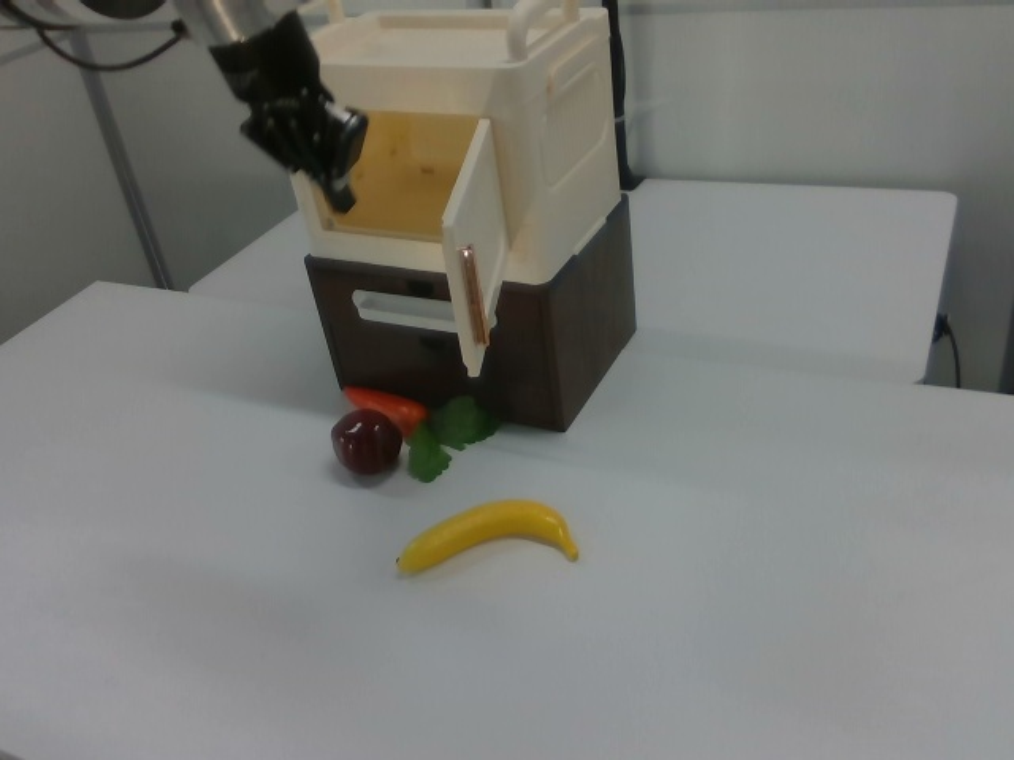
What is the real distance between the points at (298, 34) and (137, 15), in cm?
14.0
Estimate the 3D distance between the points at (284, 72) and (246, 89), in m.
0.034
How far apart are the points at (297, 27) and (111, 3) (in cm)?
15.9
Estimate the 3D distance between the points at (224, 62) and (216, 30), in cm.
3.3
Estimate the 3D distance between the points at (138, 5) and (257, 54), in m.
0.113
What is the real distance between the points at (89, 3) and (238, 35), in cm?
12.2
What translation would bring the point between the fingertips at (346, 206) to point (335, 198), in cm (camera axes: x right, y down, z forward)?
-0.6, -0.3, -2.0
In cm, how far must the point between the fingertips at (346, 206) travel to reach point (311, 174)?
4.6
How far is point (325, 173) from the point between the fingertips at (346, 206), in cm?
4.9
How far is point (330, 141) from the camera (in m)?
0.811
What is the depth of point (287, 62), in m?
0.735
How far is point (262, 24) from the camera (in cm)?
70.5
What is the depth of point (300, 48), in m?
0.741
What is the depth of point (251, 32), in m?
0.718
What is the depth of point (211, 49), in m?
0.745
